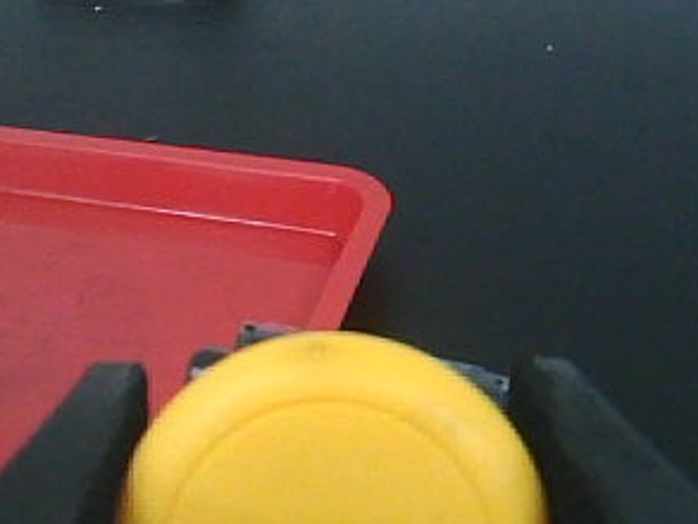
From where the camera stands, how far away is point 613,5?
87.4cm

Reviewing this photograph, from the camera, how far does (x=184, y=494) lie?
102mm

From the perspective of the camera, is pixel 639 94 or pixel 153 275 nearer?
pixel 153 275

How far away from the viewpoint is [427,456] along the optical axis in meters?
0.103

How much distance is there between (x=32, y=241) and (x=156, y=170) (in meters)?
0.076

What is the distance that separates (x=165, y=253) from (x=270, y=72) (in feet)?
0.724

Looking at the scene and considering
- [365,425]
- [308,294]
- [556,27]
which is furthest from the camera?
[556,27]

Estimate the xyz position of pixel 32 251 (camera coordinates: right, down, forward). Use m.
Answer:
(-0.169, -0.006, 0.628)

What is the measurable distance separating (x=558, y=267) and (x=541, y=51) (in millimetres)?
256

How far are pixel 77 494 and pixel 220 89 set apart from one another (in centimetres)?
70.6

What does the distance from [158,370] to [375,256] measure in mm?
135

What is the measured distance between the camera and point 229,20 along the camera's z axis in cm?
87.5

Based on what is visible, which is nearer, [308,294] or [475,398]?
[475,398]

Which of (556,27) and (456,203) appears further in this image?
(556,27)

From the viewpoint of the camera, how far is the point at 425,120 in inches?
29.17

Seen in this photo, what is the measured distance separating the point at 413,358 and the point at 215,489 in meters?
0.022

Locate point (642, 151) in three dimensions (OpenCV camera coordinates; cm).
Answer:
(17.4, -6.6, 70.2)

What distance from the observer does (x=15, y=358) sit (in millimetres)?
555

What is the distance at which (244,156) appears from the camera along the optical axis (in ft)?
2.111

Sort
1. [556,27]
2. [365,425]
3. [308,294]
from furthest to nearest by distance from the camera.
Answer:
[556,27], [308,294], [365,425]

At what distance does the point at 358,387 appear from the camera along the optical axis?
10.4 centimetres

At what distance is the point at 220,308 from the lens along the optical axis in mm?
585

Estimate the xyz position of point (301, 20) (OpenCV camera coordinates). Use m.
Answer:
(-0.036, -0.181, 0.871)
